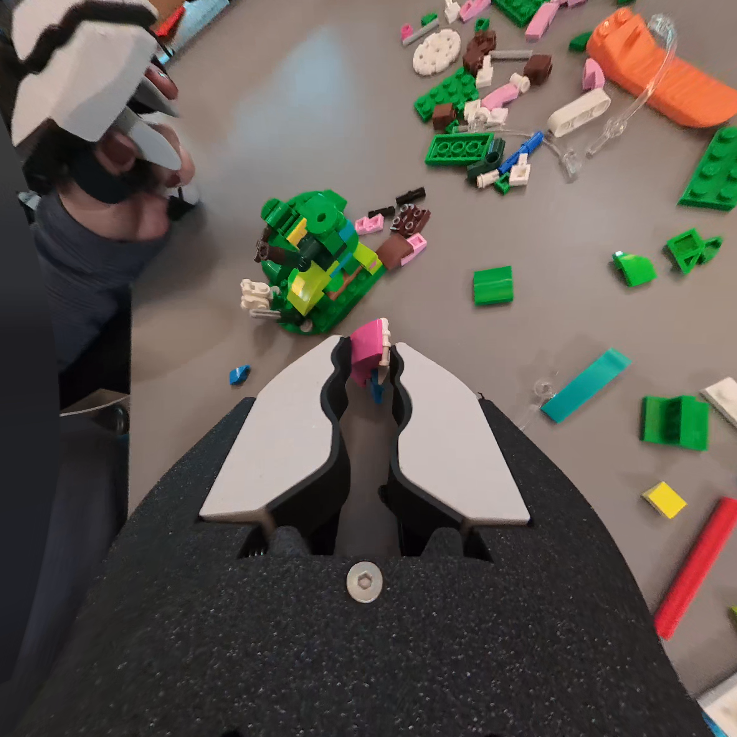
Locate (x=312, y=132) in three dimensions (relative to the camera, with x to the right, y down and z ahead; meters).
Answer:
(-0.040, -0.168, 0.219)

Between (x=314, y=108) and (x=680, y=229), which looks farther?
(x=314, y=108)

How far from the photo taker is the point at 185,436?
199mm

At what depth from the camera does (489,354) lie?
5.41 inches

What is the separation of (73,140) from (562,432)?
248mm

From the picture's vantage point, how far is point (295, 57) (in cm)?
24.9

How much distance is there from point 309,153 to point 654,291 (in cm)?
21.5

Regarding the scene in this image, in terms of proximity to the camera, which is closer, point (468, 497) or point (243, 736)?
point (243, 736)

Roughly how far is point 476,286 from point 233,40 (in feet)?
1.19

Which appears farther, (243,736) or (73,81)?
(73,81)

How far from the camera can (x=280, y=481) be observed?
0.227ft

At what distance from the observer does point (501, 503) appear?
0.214ft

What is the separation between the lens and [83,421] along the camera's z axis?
32.1cm

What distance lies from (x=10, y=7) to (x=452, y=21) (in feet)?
0.76

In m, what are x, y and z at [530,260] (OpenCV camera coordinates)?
(0.073, -0.049, 0.140)

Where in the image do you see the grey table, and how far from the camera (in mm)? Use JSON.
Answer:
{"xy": [303, 108], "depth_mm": 229}

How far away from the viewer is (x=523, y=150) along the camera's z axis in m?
0.15

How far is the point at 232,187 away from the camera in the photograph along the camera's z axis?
0.24 metres
